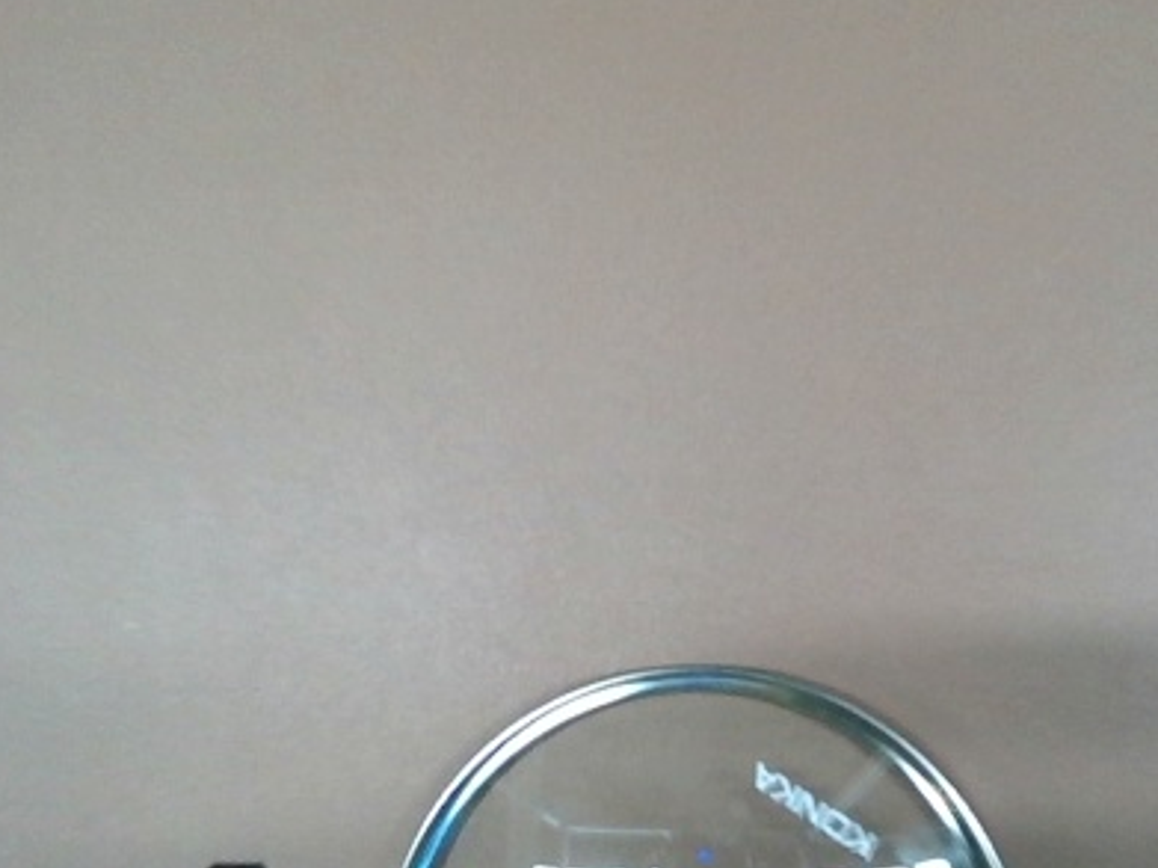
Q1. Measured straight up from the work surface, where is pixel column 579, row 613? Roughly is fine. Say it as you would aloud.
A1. Zero centimetres

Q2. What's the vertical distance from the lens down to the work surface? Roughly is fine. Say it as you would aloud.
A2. Thirty-two centimetres

